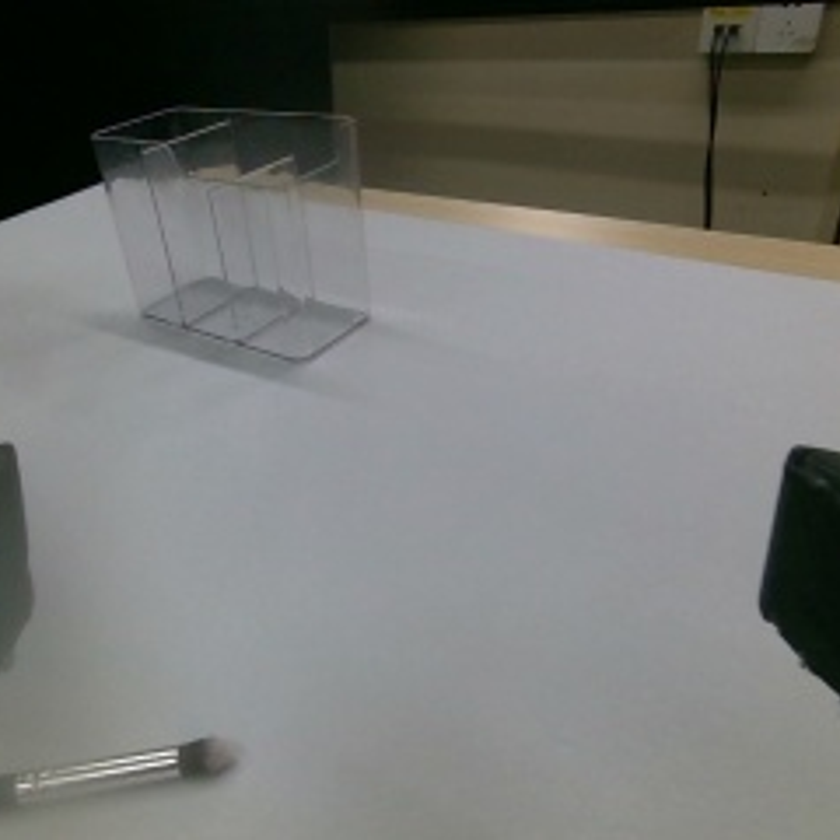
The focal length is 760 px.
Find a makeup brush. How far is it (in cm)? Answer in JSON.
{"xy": [197, 761], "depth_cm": 19.1}
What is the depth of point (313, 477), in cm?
28.9
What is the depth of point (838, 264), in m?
0.430
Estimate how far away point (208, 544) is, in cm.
26.4
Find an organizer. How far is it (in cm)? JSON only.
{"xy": [229, 183], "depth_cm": 33.0}
